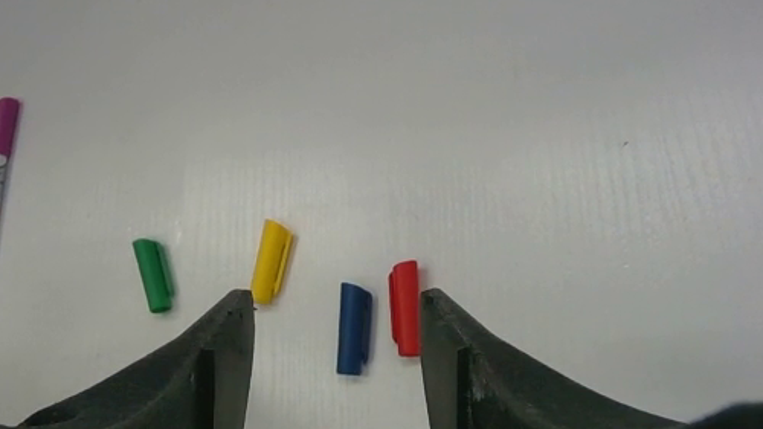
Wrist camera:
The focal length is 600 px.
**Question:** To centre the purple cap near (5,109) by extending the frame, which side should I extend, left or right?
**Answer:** left

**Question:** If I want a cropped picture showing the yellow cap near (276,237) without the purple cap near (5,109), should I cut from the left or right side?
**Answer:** left

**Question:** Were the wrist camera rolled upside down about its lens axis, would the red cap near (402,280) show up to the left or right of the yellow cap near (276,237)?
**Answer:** left

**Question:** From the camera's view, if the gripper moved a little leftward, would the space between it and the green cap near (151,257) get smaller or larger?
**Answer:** smaller

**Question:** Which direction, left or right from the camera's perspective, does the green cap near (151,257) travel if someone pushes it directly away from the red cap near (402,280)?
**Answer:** left

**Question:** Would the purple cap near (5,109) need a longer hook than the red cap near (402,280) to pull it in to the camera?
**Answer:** yes

